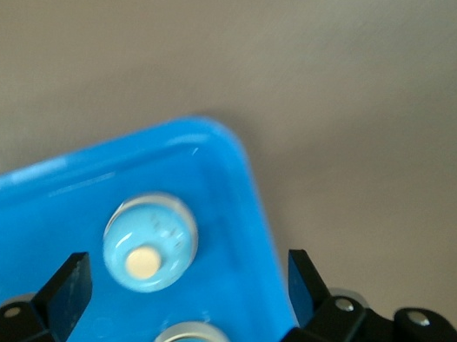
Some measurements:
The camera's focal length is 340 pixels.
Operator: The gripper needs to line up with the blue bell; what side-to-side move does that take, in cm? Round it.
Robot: left by 3
